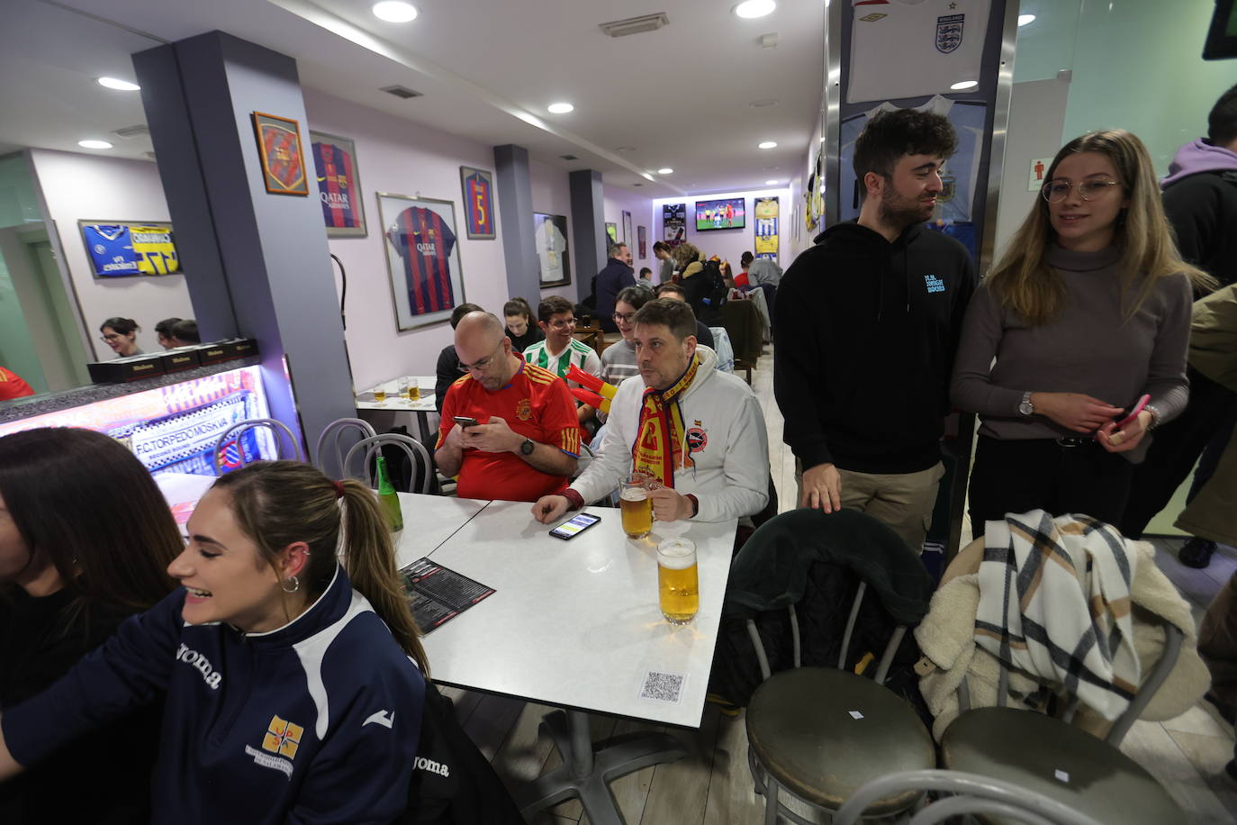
(1) the camera and the menu card on table more than 2 feet apart?
Solution: yes
(2) the glass of beer at 677,580 or the red and yellow scarf nearer to camera
Solution: the glass of beer
(3) Give the depth of the khaki trousers relative to the camera. No need to be exact.
Solution: 6 feet
(4) Estimate the camera's range to the plaid blanket. No need to be exact.
Solution: 4 feet
